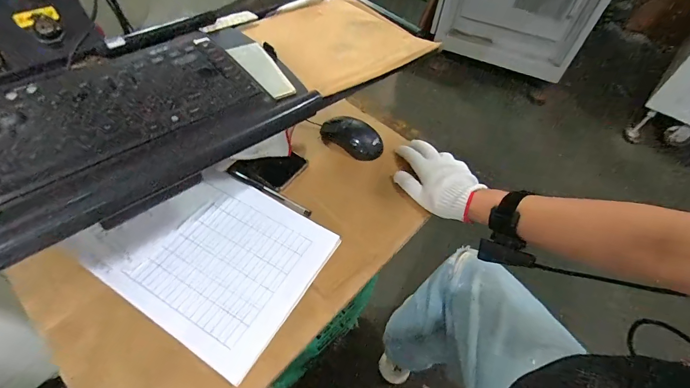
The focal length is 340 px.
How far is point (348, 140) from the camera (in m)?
0.569
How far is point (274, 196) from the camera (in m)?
0.511
